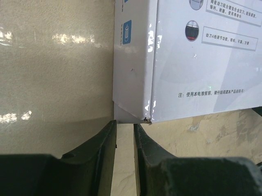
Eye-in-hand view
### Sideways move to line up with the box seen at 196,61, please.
right 5.7 cm

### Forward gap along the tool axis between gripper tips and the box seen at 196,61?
2.2 cm

